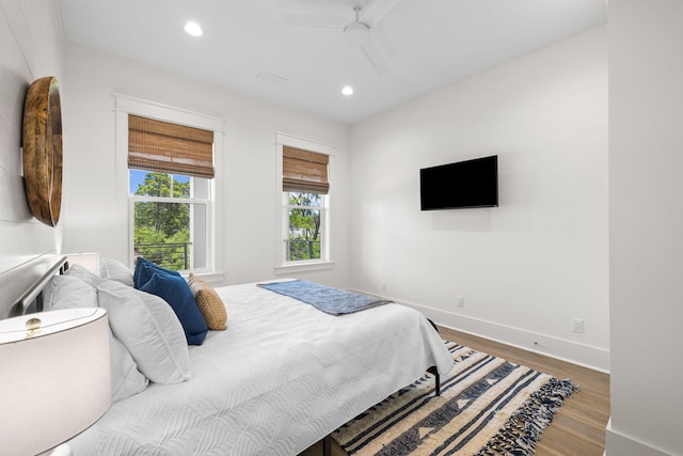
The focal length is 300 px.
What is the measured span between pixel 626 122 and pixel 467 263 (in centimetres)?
218

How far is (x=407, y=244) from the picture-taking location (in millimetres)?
4125

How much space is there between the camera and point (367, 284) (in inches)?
186

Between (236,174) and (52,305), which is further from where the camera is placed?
(236,174)

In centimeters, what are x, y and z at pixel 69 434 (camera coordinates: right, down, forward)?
(-47, 36, 53)

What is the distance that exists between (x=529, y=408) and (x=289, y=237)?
3374 millimetres

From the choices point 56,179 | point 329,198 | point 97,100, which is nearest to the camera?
point 56,179

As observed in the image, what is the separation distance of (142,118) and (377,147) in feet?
9.68

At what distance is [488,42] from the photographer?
109 inches

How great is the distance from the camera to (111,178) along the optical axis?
116 inches

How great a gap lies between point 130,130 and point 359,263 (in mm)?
3377

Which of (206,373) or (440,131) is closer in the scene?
(206,373)

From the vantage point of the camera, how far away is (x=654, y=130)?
1424 mm

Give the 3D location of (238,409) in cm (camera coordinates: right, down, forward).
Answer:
(-41, 73, 122)

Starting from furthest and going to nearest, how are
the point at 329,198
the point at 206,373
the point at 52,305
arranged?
the point at 329,198, the point at 206,373, the point at 52,305

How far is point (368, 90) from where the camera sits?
3.74m

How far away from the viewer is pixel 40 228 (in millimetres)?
1411

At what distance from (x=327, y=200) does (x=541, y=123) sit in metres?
2.95

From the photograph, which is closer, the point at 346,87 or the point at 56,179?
the point at 56,179

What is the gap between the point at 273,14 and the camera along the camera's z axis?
240cm

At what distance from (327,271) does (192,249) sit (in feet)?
6.39

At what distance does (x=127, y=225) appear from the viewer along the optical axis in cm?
304

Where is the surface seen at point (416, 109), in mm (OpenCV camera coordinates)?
(988, -1556, 3994)
